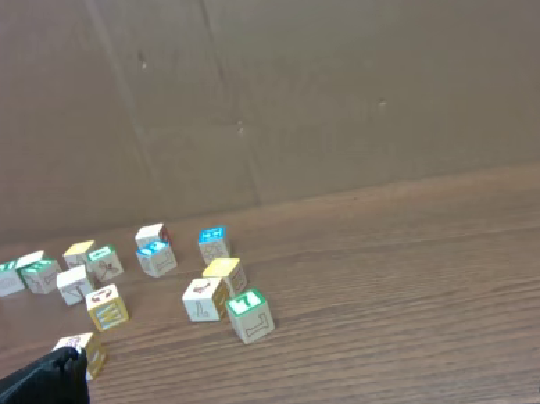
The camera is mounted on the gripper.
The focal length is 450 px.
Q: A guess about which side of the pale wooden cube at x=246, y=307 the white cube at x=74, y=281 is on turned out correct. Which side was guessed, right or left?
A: left
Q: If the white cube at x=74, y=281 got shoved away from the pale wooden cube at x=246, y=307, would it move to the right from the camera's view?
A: no
